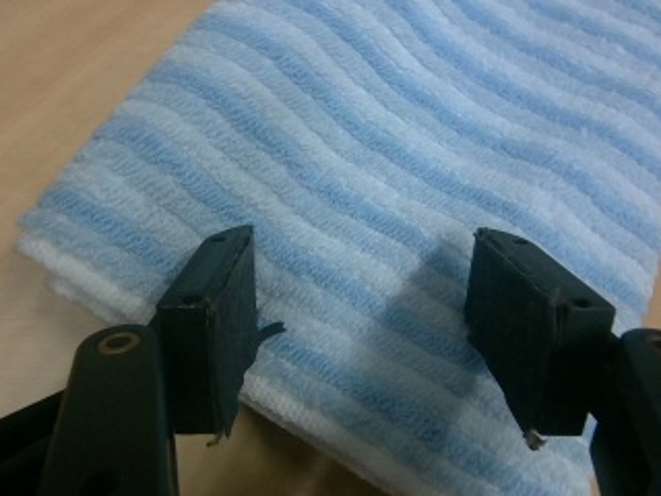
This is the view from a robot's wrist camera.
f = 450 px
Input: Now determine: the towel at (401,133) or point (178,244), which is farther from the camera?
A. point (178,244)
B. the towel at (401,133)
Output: B
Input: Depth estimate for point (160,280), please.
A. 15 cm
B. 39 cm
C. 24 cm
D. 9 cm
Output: D
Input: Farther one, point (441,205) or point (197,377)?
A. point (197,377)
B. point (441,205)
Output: B
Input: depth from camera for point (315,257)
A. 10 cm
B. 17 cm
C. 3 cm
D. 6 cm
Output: A
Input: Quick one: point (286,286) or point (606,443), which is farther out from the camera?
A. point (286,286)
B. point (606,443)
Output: A
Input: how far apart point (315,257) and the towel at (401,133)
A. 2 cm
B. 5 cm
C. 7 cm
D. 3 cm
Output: B
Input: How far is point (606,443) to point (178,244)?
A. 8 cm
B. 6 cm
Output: A
